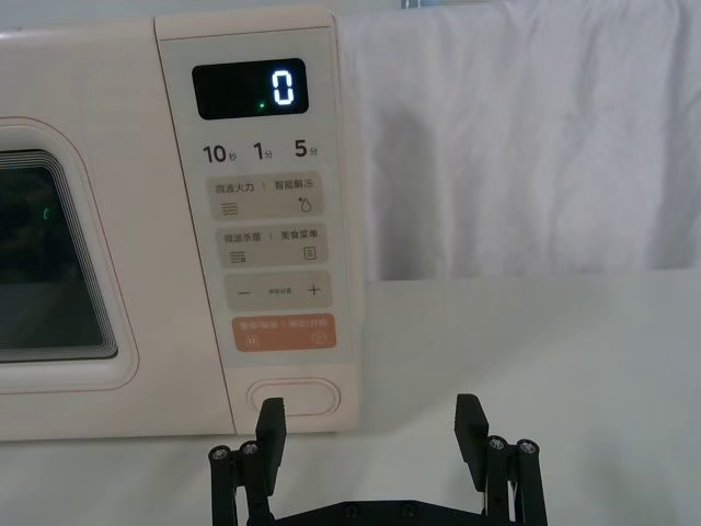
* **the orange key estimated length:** 5.9 cm
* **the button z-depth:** 26.6 cm
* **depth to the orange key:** 24.8 cm
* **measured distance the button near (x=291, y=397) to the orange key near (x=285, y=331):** 4.7 cm
